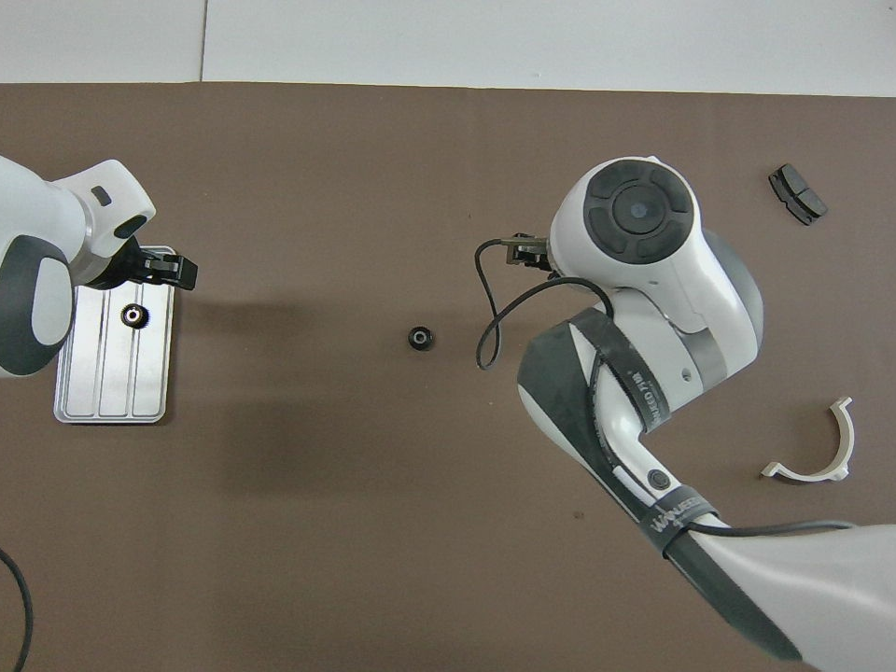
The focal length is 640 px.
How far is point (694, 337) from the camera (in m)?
0.43
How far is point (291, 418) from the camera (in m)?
0.86
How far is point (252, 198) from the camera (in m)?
0.90
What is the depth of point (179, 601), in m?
0.82
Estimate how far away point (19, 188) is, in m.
0.49
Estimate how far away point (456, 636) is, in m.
0.82
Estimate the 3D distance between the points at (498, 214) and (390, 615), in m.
0.56
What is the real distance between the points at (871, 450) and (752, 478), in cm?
16.6
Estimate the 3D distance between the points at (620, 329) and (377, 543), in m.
0.54
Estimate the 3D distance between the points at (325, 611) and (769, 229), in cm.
79.4
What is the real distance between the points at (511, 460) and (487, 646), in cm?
23.8
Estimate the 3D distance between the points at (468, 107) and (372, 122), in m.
0.14
